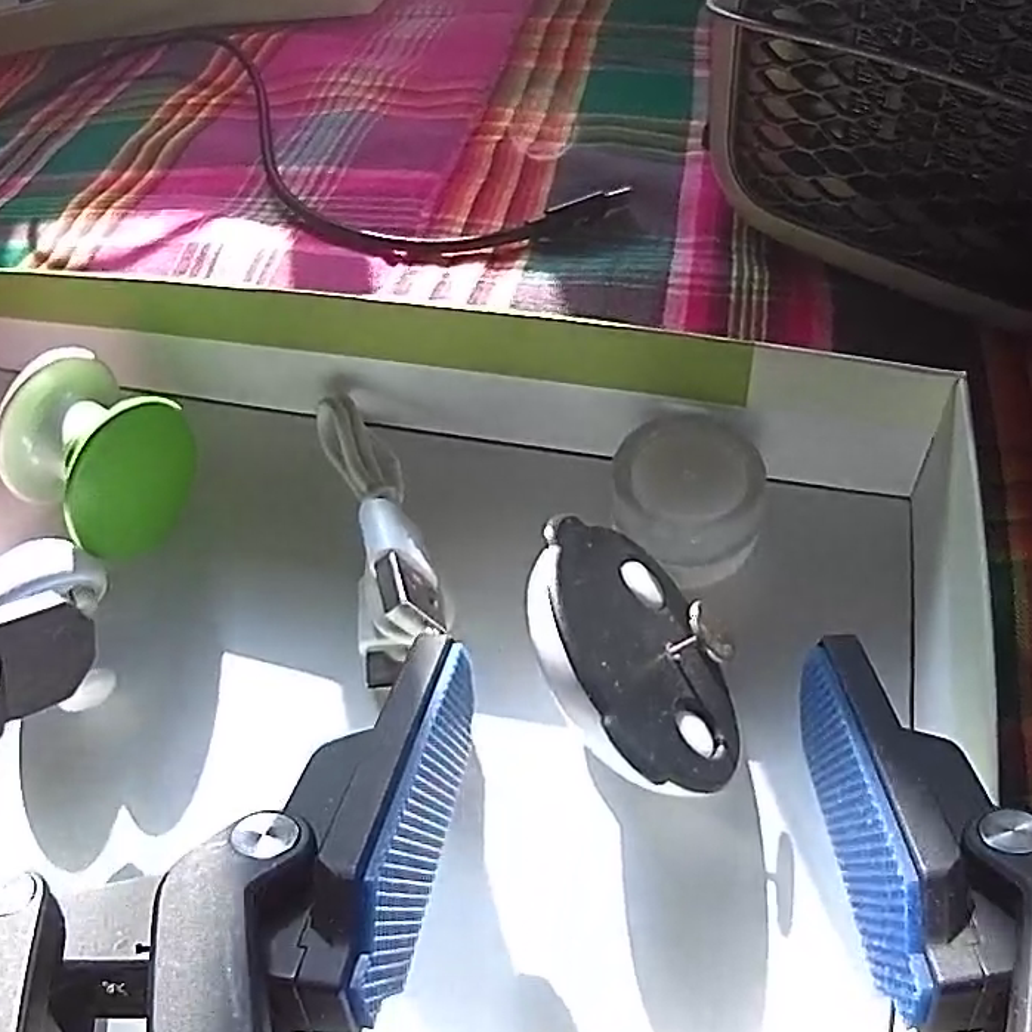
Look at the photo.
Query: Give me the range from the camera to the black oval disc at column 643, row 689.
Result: Roughly 12.2 centimeters from the viewpoint.
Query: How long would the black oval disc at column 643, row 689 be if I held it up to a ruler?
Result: I'd put the black oval disc at column 643, row 689 at 4.6 centimeters.
